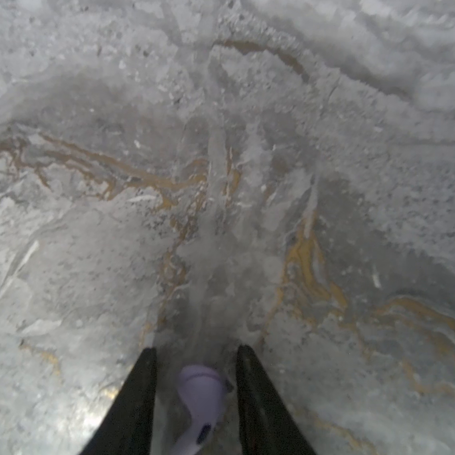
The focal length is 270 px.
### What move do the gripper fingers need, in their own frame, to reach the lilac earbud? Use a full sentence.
Expressed in the hand's own frame, the displacement to the lilac earbud is 1 mm to the right, 3 mm down and 6 mm back.

